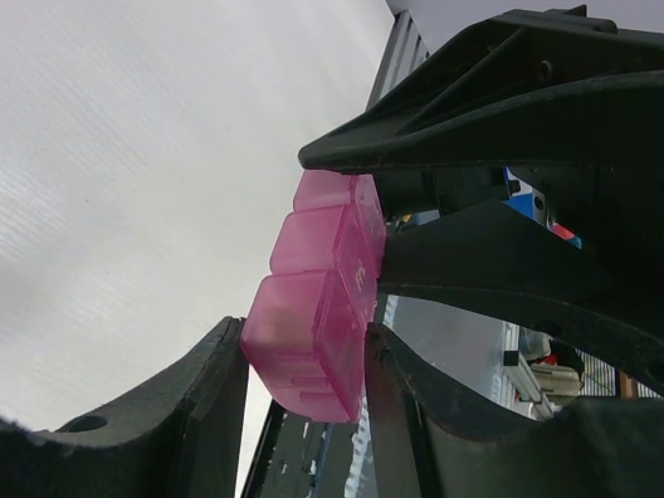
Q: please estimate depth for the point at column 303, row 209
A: ~15.5 cm
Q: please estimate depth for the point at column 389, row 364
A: ~10.4 cm
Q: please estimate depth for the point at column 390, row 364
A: ~10.3 cm
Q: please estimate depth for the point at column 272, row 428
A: ~37.8 cm
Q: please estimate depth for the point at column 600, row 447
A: ~3.4 cm
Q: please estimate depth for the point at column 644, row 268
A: ~14.3 cm
